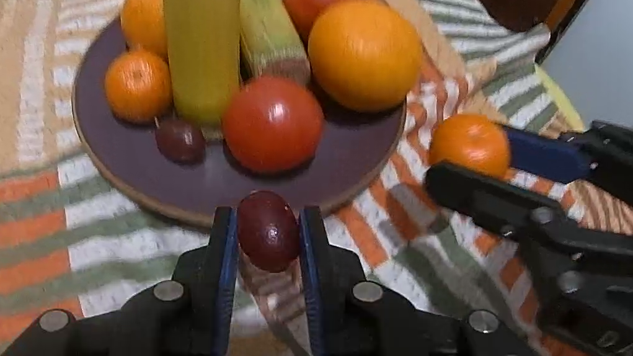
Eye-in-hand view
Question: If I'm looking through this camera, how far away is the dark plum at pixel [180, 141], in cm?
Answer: roughly 18.1 cm

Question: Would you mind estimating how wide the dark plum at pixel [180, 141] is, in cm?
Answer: roughly 2.8 cm

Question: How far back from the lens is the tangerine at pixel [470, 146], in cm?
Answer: roughly 12.8 cm

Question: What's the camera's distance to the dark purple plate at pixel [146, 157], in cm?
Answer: roughly 18.0 cm

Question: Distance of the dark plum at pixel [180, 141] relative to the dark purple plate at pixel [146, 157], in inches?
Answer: roughly 0.8 in

